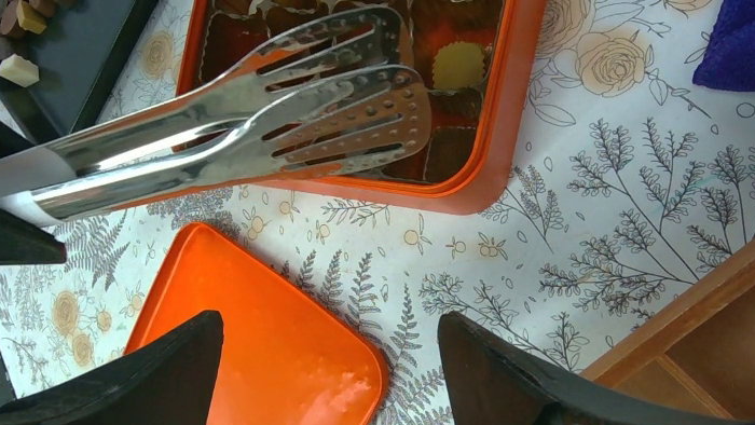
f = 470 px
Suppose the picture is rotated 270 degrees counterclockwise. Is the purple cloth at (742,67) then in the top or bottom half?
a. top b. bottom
b.
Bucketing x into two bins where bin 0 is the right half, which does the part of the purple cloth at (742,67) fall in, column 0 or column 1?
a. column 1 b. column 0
b.
